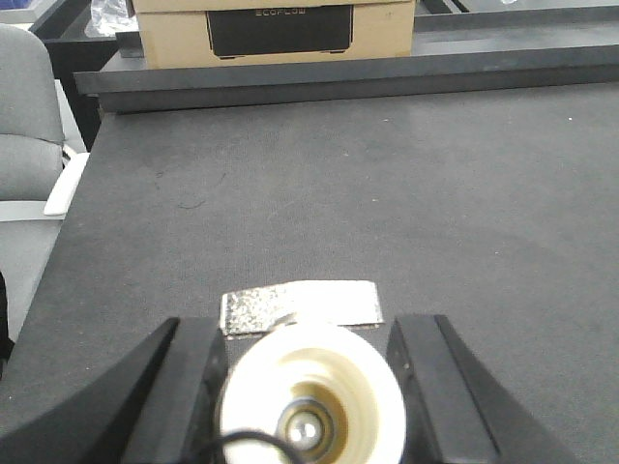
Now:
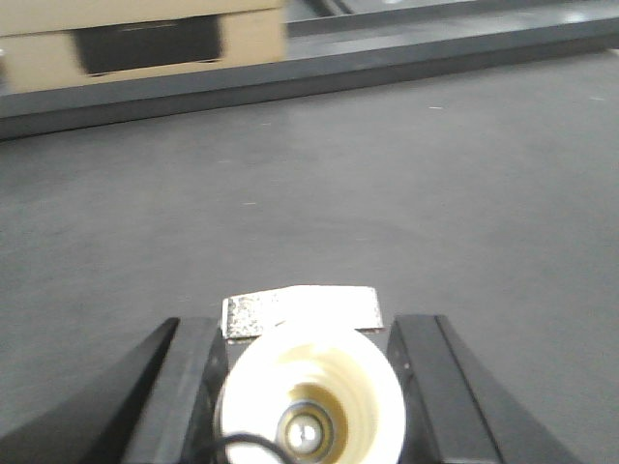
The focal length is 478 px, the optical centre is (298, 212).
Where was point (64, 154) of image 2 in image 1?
[190, 132]
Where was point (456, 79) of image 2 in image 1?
[591, 89]
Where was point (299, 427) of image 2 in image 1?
moved
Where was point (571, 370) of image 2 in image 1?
out of view
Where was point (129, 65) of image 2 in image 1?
[258, 50]
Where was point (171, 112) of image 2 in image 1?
[291, 100]
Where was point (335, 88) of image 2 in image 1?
[458, 88]
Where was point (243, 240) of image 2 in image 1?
[366, 236]
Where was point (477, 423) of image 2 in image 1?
on the gripper
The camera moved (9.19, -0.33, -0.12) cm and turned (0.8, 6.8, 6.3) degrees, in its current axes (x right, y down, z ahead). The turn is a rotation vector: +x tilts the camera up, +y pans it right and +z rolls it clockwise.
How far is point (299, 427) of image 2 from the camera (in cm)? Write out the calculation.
Same point in image 1: it moved, so can't triangulate
Depth by eye ≈ 10.5 cm
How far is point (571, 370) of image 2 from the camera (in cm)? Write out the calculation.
Same point in image 1: out of view, so can't triangulate
Depth by eye ≈ 49.4 cm
